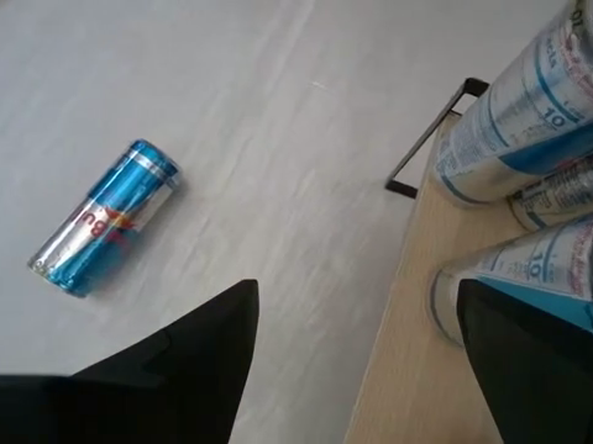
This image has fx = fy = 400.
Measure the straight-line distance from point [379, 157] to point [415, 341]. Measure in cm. Roughly 22.9 cm.
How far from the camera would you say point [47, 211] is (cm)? Roughly 37.0 cm.
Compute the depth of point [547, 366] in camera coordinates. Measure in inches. Roughly 2.6 in.
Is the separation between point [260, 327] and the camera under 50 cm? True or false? True.
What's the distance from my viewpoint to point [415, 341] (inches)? Roughly 8.5 in.
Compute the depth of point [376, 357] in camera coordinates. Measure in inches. Roughly 8.4 in.
